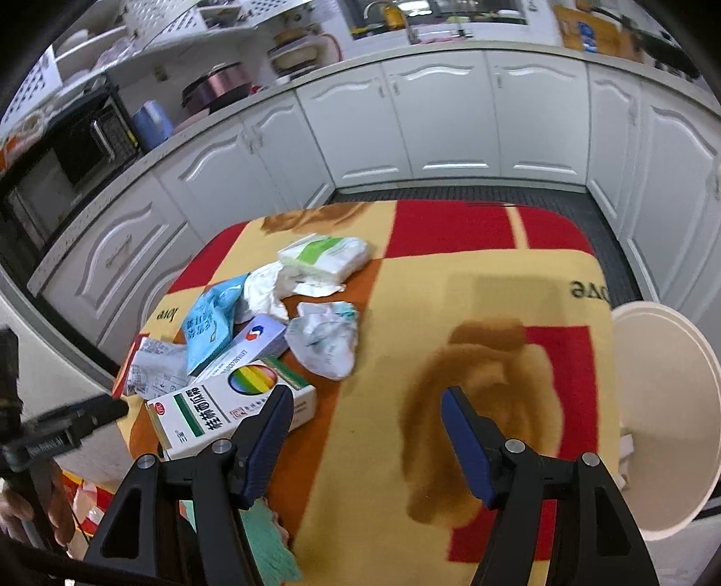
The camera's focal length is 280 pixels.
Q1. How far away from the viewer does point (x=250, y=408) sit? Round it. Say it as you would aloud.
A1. Fifteen centimetres

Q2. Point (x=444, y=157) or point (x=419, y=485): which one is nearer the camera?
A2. Point (x=419, y=485)

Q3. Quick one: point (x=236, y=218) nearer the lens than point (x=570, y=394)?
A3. No

